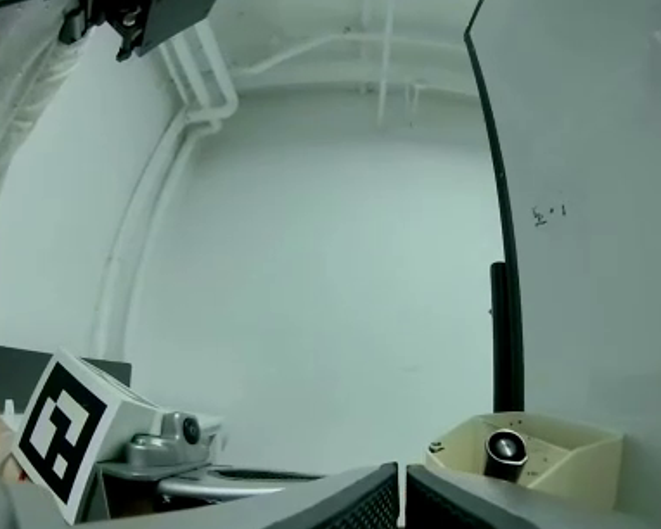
Comparing how far the tray @ (592, 472) and point (220, 408) are from the camera, the farther is point (220, 408).
Between point (243, 367) and point (326, 197), the one more in the foreground is point (243, 367).
Of point (225, 199) and point (417, 275), nearest the camera position is point (417, 275).
The scene depth at point (357, 353) is 132 centimetres.
The distance between the lens and point (288, 417) is 126 centimetres.
